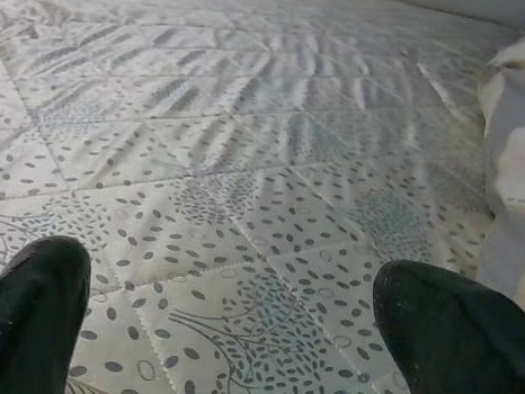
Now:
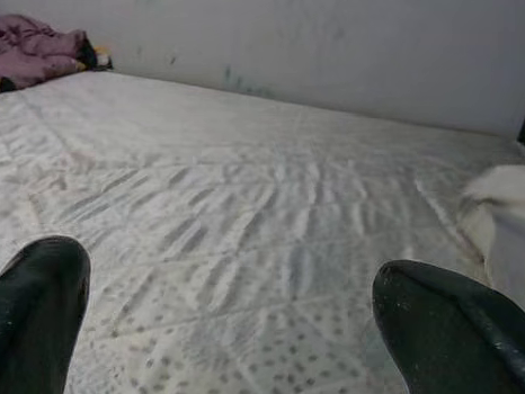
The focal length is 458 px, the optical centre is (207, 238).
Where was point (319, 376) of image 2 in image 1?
[320, 237]
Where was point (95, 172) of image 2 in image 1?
[70, 24]
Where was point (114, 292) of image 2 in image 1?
[97, 145]
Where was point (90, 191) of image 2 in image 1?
[66, 43]
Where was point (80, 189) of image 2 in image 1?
[54, 40]
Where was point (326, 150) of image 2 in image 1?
[325, 24]
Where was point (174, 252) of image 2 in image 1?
[162, 110]
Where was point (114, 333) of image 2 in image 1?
[97, 185]
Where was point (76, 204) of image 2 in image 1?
[49, 54]
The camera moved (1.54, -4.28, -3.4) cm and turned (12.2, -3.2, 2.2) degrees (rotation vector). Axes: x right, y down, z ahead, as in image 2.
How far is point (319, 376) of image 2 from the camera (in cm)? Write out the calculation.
Same point in image 1: (320, 237)
Lens distortion: small
Without the rotation = (320, 237) rotated by (-12.2, 3.2, -2.2) degrees = (352, 332)
Shift in y = 332 - 376 = -44 px
Pixels from centre = 332 - 238 = 94 px
Depth = (focal length · move down - pixels from centre · move ahead) / shift = (458 · (-4.28) - 94 · (-3.4)) / (-44) = (-1960.24 - (-319.6)) / (-44) = -1640.64 / (-44) = 37.3 cm
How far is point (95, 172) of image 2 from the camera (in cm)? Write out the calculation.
Same point in image 1: (70, 24)
Lens distortion: small
Without the rotation = (70, 24) rotated by (-12.2, 3.2, -2.2) degrees = (100, 140)
Shift in y = 140 - 172 = -32 px
Pixels from centre = 140 - 238 = -98 px
Depth = (focal length · move down - pixels from centre · move ahead) / shift = (458 · (-4.28) - (-98) · (-3.4)) / (-32) = (-1960.24 - 333.2) / (-32) = -2293.44 / (-32) = 71.7 cm
